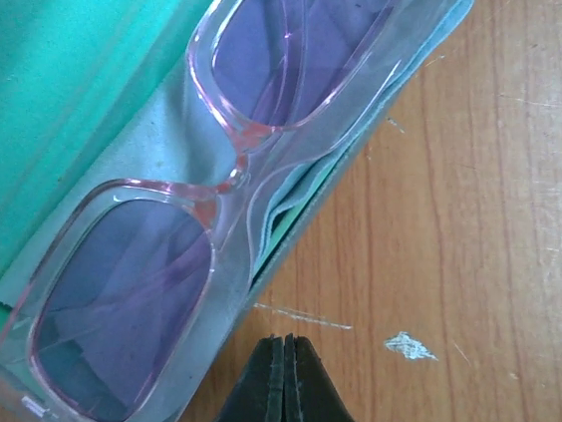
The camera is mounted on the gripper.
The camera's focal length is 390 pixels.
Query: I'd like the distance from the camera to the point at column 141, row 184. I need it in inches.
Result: 4.5 in
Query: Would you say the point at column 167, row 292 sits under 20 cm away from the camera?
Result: Yes
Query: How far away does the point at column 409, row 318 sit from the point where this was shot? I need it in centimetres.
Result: 10.7 cm
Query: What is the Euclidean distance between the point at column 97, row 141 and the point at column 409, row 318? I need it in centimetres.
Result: 10.2 cm
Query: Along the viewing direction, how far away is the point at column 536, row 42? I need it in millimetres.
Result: 109 mm
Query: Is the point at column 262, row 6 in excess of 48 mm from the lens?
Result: Yes
